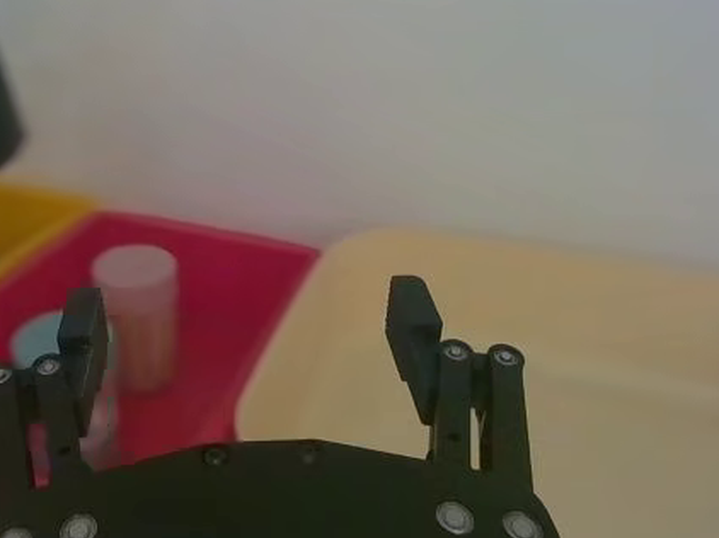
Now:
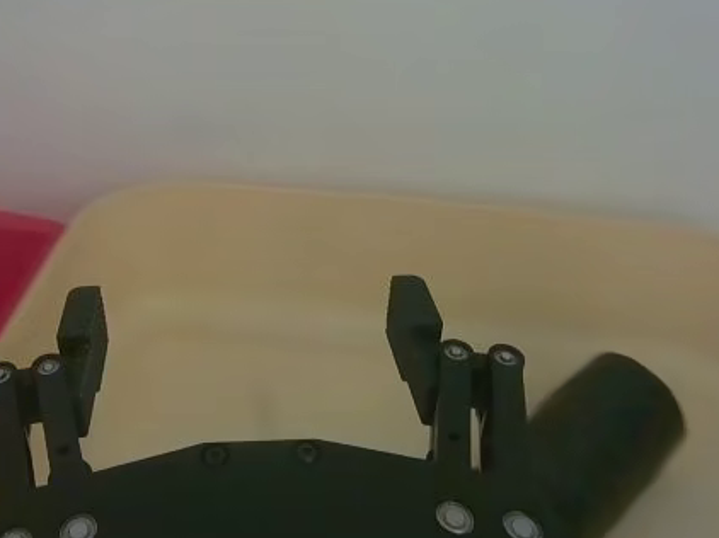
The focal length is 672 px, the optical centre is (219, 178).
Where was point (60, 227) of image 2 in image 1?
[318, 253]
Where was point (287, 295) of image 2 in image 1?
[487, 333]
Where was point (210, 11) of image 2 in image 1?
[441, 101]
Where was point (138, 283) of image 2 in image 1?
[365, 309]
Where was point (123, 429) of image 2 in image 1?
[355, 411]
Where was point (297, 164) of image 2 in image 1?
[501, 226]
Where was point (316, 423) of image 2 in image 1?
hidden
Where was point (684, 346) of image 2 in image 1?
out of view
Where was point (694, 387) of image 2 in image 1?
out of view
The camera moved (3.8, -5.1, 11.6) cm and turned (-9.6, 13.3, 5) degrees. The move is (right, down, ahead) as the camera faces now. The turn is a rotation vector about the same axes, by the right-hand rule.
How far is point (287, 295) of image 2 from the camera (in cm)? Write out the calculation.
Match in image 1: (487, 333)
Lens distortion: small
Corrected for the turn = (487, 333) rotated by (9.6, -13.3, -5) degrees = (322, 196)
Disparity in y = 196 - 295 = -99 px
Pixels from centre = 196 - 178 = 18 px
Depth = (focal length * move down - pixels from centre * move ahead) / disparity = (672 * (-5.1) - 18 * 11.6) / (-99) = (-3427.2 - 208.8) / (-99) = -3636 / (-99) = 36.7 cm
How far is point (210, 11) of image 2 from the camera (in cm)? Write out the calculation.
Match in image 1: (441, 101)
Lens distortion: small
Corrected for the turn = (441, 101) rotated by (9.6, -13.3, -5) degrees = (270, -23)
Disparity in x = 270 - 210 = 60 px
Pixels from centre = 270 - 219 = 51 px
Depth = (focal length * move right - pixels from centre * move ahead) / disparity = (672 * 3.8 - 51 * 11.6) / 60 = (2553.6 - 591.6) / 60 = 1962 / 60 = 32.7 cm
